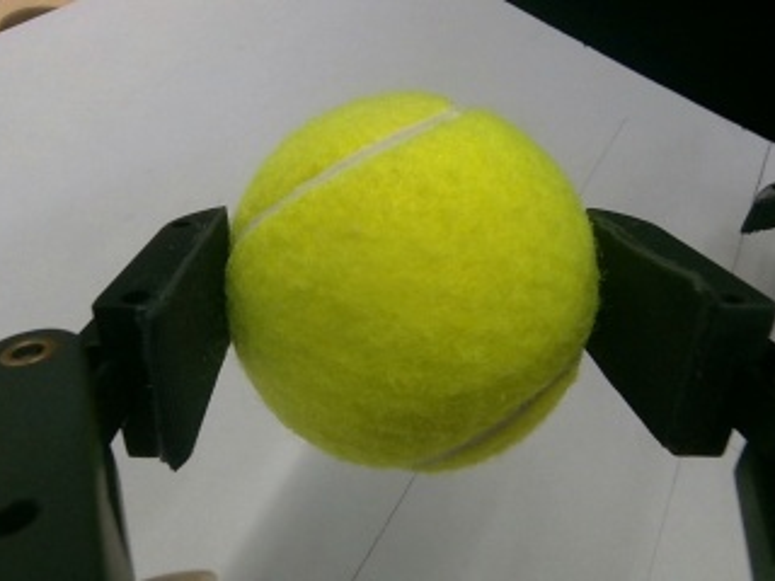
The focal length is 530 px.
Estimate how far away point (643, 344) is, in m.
0.09
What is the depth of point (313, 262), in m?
0.08
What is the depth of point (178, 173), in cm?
24.9
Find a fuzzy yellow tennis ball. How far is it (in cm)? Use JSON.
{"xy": [415, 272], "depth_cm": 7.9}
